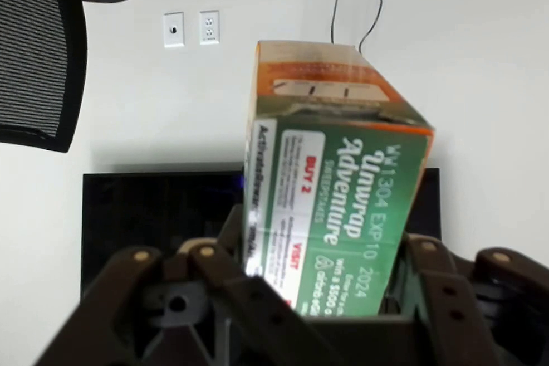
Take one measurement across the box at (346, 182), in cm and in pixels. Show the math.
Actual size ≈ 4.9 cm
Opposite edges: (245, 172), (416, 190)
Size in the image = √((416 − 245)² + (190 − 172)²) = 172 px
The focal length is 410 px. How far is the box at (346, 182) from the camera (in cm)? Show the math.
Distance = focal length × actual size / size in the image = 410 × 4.9 / 172 = 11.7 cm
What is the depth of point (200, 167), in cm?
152.9
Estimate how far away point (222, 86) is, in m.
1.507
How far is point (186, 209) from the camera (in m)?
1.439
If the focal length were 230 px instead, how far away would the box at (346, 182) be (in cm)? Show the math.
Distance = focal length × actual size / size in the image = 230 × 4.9 / 172 = 6.6 cm
